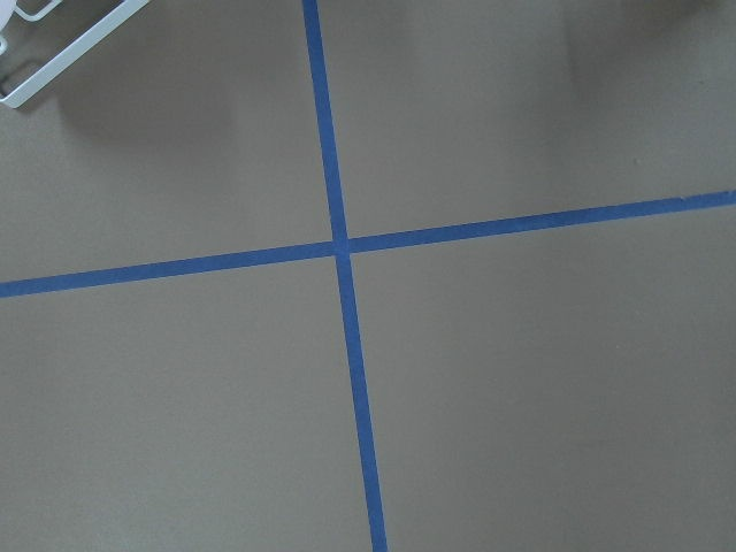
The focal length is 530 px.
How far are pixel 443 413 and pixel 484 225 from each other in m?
0.13

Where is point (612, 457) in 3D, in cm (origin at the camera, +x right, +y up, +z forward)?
(16.5, -12.1, 36.2)

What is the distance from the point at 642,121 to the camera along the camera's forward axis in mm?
362

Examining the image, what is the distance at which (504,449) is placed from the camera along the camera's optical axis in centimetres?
36.1

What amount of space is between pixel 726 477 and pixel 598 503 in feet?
0.29

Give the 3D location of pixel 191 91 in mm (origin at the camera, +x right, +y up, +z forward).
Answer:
(-118, 125, 356)

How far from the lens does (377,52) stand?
0.36 m

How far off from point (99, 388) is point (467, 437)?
0.25 m

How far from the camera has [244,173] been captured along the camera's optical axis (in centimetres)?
35.7

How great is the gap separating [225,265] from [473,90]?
0.20 meters

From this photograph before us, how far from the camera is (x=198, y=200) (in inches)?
14.03

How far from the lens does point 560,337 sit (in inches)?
14.21

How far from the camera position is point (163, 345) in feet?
1.17

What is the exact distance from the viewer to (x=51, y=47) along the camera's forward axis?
35.4 cm

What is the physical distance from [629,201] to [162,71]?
12.80 inches

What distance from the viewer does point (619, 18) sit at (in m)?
0.36

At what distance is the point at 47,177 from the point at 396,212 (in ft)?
0.76

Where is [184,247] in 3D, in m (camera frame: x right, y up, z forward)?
(-0.122, 0.021, 0.356)
